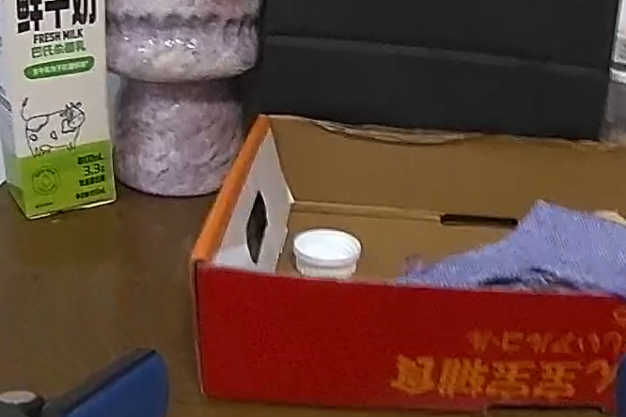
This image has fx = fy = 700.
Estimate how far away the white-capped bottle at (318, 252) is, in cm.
41.6
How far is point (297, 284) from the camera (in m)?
0.274
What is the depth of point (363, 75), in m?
0.485
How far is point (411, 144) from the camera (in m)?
0.490
